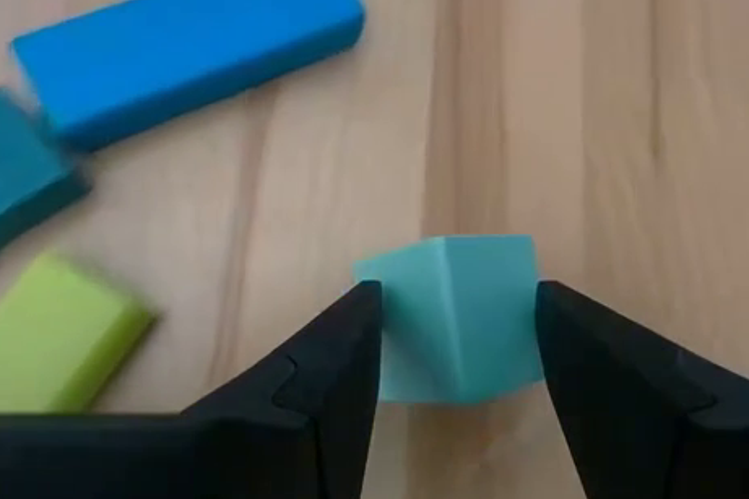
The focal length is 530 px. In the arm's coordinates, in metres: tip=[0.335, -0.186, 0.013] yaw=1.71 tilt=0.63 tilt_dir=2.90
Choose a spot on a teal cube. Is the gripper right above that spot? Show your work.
Teal cube: pixel (454, 317)
Going straight down, the gripper lands at: (454, 312)
Error right in the image: about -0.005 m
Error up in the image: about -0.002 m
Image right, in the arm's axes = (cos(yaw), sin(yaw)) = (cos(1.71), sin(1.71)) = (-0.139, 0.990)
Image up, in the arm's axes = (-sin(yaw), cos(yaw)) = (-0.990, -0.139)
Move = error right * image right + error up * image up = -0.005 * (-0.139, 0.990) + (-0.002) * (-0.990, -0.139) = (0.003, -0.005) m
New position = tip + move = (0.335, -0.186) + (0.003, -0.005) = (0.338, -0.191) m
Length of the move = sqrt(0.003^2 + (-0.005)^2) = 0.006 m
Lined up (within 0.02 m)? 0.006 < 0.02, so yes
